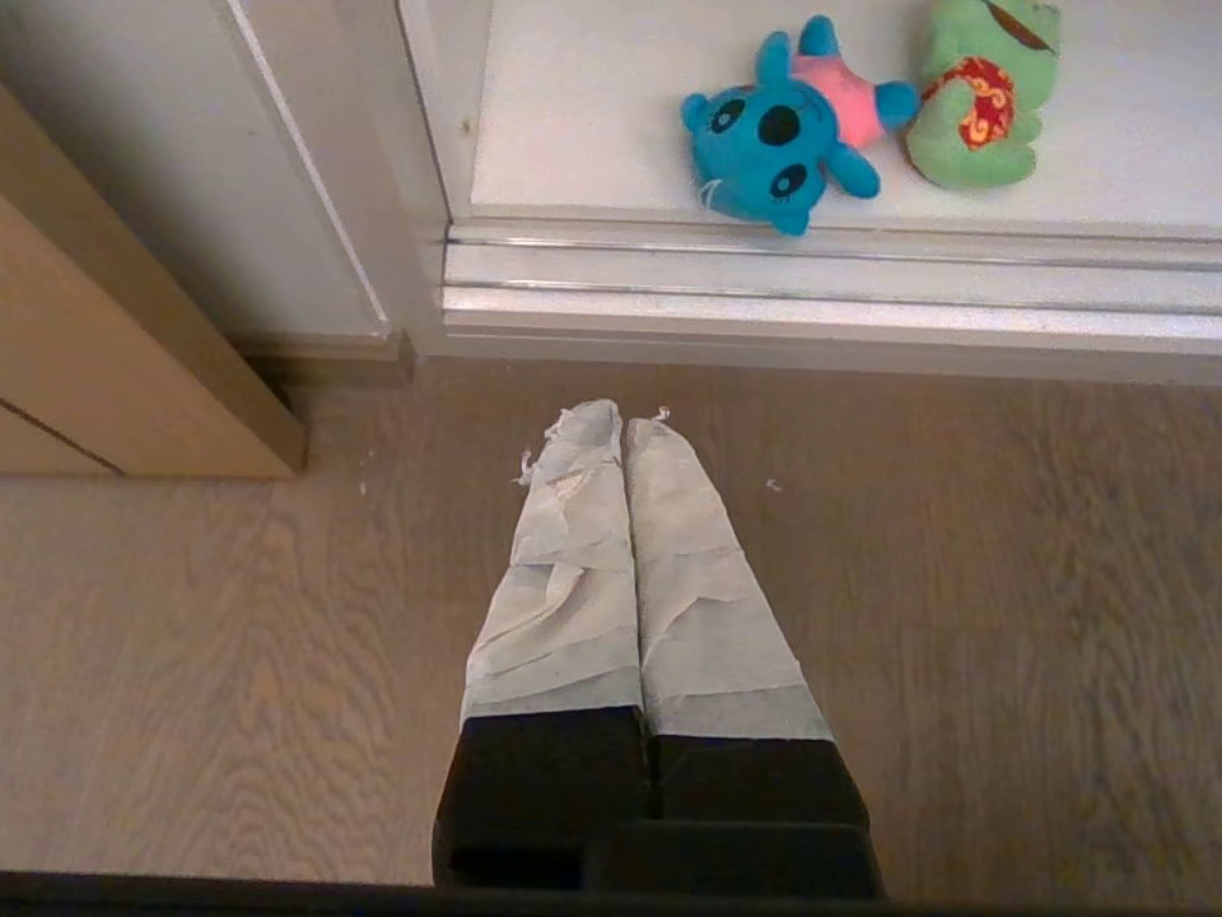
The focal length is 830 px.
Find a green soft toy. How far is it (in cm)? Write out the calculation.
Location: (973, 131)
Endpoints: (922, 79), (1042, 104)
Size in pixels = √((1042 − 922)² + (104 − 79)²) = 123 px
Actual size ≈ 10.8 cm
Depth = focal length × actual size / size in pixels = 830 × 10.8 / 123 = 72.9 cm
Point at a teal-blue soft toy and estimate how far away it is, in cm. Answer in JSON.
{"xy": [764, 129], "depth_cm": 65.5}
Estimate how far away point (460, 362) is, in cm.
78.9
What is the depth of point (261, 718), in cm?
68.5
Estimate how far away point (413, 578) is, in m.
0.72
